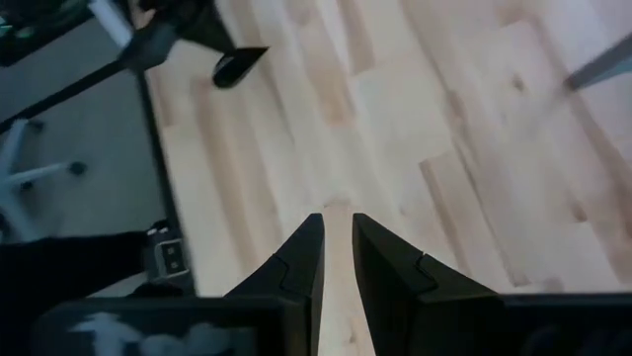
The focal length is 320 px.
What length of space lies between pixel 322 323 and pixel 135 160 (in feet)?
4.32

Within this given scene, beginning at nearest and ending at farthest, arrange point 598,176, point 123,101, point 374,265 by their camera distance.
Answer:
point 374,265, point 598,176, point 123,101

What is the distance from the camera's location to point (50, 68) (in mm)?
1594

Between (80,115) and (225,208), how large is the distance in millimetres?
1542

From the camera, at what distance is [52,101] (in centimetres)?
157.7

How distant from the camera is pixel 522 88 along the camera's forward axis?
34.4 cm

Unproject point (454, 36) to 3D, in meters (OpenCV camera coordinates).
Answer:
(0.162, -0.160, 0.369)

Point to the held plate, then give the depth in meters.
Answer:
[238, 65], 0.388 meters

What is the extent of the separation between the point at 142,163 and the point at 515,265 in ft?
4.71

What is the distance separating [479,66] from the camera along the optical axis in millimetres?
358

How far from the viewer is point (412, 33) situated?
1.255ft

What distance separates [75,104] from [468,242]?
1847 millimetres

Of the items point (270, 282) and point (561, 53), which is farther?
point (561, 53)

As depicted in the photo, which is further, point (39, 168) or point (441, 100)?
point (39, 168)

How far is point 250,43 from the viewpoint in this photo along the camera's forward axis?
44.1 cm

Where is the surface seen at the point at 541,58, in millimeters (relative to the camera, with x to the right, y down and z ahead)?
(244, -125, 342)

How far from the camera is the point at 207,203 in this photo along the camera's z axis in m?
0.43

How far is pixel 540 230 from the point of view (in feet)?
1.07
